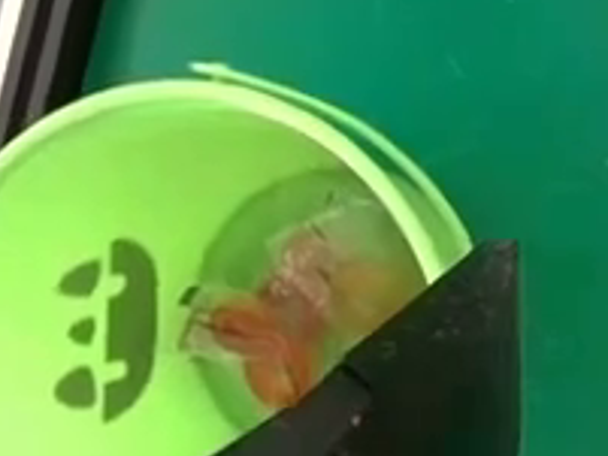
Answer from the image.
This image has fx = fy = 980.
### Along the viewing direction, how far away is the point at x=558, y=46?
about 33 cm

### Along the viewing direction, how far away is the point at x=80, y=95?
about 40 cm

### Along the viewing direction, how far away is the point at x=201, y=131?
about 29 cm

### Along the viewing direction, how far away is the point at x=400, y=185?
about 25 cm

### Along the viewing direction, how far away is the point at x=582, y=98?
about 33 cm

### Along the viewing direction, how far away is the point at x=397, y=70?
about 35 cm

